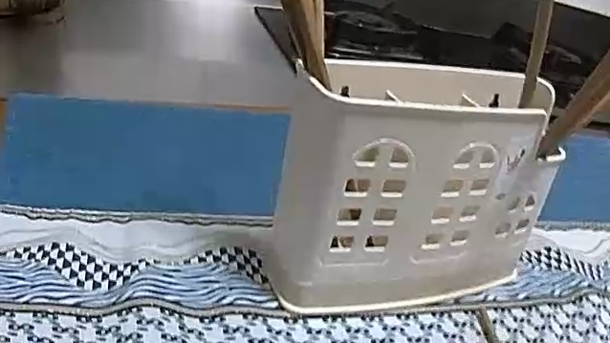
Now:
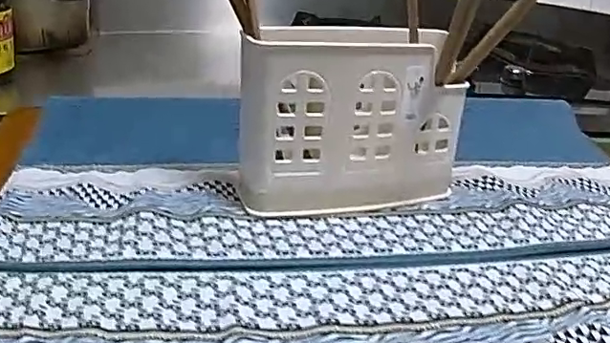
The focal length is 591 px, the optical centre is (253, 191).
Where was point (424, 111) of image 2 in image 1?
[516, 188]
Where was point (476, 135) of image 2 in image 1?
hidden
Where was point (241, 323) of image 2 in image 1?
out of view
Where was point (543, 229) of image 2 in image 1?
out of view
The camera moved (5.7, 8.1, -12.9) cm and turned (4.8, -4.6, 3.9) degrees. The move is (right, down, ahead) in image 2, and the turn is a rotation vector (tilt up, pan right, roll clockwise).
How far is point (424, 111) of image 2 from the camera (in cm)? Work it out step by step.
Match in image 1: (516, 188)
Lens distortion: too large to triangulate
Depth: about 47.0 cm
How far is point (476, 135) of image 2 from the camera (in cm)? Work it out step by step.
Match in image 1: hidden, so can't triangulate
Depth: about 64.8 cm
